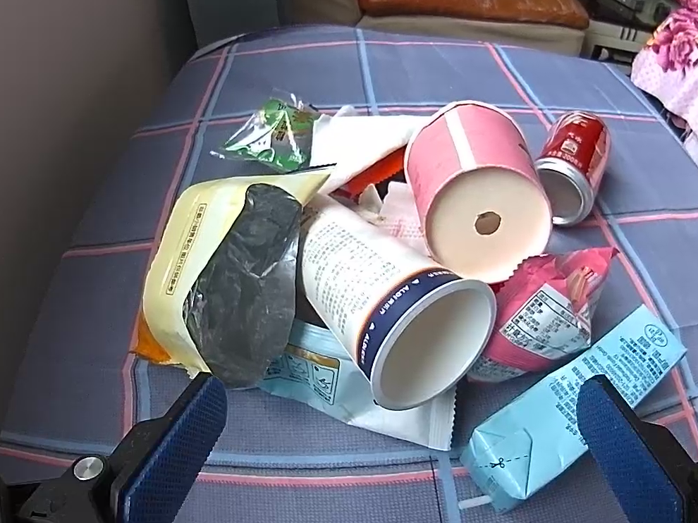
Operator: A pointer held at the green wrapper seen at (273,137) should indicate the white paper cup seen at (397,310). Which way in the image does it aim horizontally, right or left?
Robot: right
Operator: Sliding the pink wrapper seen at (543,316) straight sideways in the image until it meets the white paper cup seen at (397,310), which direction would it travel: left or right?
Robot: left
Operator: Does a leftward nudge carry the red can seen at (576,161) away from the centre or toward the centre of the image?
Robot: toward the centre
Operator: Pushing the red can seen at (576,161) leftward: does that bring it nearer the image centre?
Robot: yes
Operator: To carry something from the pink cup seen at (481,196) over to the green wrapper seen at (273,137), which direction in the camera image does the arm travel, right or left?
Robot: left
